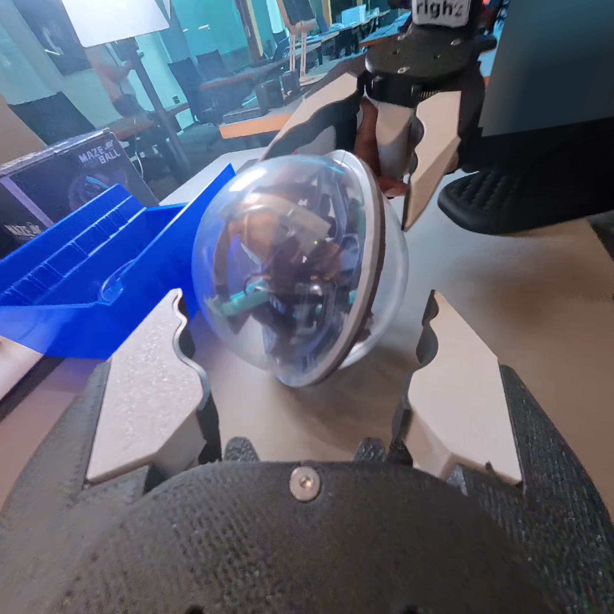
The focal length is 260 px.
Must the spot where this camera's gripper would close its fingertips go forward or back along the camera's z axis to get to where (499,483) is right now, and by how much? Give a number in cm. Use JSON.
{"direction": "back", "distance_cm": 9.8}

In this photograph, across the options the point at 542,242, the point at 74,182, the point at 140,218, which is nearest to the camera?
the point at 542,242

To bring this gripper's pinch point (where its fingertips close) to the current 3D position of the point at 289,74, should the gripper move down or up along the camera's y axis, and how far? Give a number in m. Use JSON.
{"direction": "up", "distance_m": 0.754}

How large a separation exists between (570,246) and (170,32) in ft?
22.83

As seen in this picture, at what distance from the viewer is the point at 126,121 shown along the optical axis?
1.90 metres

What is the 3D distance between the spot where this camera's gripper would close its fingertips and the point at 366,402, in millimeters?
113

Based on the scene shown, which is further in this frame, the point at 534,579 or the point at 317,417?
the point at 317,417

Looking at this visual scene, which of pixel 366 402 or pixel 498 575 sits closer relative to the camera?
pixel 498 575

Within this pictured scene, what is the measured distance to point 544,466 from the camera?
2.24 inches

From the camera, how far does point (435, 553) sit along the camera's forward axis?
0.04 m

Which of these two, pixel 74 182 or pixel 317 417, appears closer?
pixel 317 417

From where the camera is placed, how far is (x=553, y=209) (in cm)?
28.5

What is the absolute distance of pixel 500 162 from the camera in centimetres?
29.8

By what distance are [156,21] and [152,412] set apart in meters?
0.83

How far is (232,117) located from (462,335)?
3.065 feet

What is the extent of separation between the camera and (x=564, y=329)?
8.22 inches

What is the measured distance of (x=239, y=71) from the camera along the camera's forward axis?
309.8 centimetres

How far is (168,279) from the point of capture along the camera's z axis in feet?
0.87

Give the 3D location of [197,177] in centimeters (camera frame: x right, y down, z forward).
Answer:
(-29.5, -34.8, 69.2)

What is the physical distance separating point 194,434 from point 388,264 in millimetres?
115

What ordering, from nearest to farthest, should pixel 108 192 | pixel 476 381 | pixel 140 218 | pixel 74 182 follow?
1. pixel 476 381
2. pixel 74 182
3. pixel 108 192
4. pixel 140 218

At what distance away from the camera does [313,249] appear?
124 mm

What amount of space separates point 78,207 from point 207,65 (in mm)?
5024

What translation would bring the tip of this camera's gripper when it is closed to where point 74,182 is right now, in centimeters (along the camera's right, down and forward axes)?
(-34.0, -16.7, 22.4)

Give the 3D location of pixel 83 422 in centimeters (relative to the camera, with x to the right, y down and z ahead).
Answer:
(-5.6, 2.9, 6.4)

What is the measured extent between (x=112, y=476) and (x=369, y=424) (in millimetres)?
171

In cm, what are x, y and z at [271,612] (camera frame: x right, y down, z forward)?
(-0.5, 4.3, 3.6)
